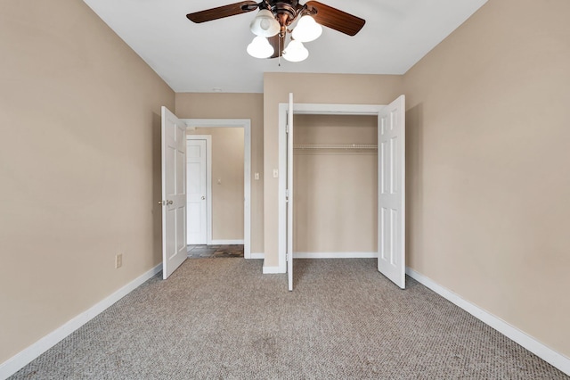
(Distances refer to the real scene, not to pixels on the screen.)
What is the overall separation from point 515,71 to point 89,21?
3.22 metres

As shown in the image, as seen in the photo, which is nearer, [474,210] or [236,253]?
[474,210]

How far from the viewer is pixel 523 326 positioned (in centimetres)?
163

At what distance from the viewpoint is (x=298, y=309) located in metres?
2.13

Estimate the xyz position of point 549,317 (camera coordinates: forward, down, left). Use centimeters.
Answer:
(148, 77, -160)

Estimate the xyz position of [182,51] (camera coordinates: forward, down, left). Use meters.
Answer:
(2.57, -1.45, 1.08)

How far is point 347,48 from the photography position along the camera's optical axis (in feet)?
8.27

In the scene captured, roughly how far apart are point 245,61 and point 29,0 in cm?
171

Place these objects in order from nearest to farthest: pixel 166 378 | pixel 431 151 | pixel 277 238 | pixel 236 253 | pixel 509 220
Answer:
pixel 166 378 < pixel 509 220 < pixel 431 151 < pixel 277 238 < pixel 236 253

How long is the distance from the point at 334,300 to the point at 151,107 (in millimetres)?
2972

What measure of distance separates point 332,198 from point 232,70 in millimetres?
2176

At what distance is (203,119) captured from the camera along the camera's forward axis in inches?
144

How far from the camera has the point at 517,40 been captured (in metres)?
1.68

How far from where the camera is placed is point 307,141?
12.0 ft

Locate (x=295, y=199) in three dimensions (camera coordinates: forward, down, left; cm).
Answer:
(366, 14, -15)

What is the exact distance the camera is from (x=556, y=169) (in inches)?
57.7

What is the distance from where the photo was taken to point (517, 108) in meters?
1.68

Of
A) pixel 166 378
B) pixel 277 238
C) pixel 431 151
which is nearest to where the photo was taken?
pixel 166 378

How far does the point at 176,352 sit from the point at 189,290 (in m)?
1.02

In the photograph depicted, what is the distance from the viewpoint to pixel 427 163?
8.56 feet

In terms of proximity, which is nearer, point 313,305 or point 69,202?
point 69,202

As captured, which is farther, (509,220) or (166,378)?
(509,220)

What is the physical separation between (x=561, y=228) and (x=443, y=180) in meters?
0.99
